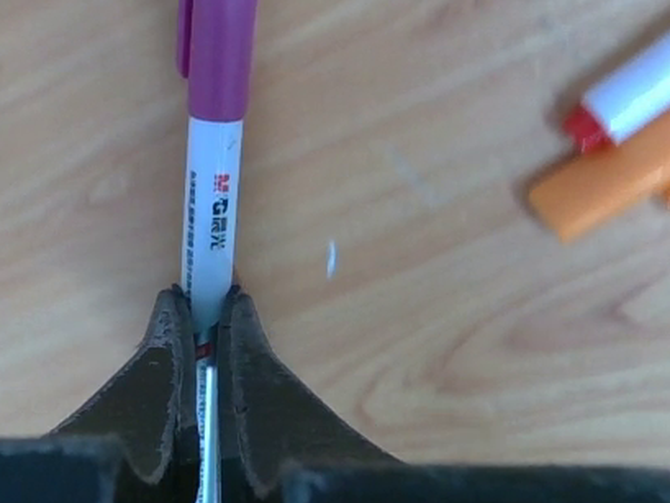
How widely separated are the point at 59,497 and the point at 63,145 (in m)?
0.12

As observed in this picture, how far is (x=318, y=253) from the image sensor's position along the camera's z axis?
14.6 centimetres

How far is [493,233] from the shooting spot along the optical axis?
0.475ft

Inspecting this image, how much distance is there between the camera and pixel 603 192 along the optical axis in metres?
0.13

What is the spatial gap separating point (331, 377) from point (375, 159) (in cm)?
5.0

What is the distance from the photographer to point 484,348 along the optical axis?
6.10 inches

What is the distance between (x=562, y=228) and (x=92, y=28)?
0.309 feet

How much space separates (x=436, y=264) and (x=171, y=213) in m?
0.06

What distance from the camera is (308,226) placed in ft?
0.47

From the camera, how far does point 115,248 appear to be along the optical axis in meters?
0.15

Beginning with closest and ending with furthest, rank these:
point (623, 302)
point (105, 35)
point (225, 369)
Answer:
point (225, 369) < point (105, 35) < point (623, 302)

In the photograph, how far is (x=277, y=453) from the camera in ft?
0.24

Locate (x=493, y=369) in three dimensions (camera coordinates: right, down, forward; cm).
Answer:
(3.2, 2.5, 15.7)

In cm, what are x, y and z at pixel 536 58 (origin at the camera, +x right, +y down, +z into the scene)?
(3.5, -3.4, 13.1)

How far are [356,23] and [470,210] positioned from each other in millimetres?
42

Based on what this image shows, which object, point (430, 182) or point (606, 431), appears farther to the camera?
point (606, 431)

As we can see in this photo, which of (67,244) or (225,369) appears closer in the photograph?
(225,369)

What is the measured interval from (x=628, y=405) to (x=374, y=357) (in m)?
0.05

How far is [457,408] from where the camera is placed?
161mm

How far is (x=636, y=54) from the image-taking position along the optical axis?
0.430 feet

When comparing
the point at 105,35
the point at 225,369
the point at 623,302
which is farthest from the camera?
the point at 623,302

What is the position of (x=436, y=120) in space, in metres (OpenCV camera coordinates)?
(0.018, -0.024, 0.136)
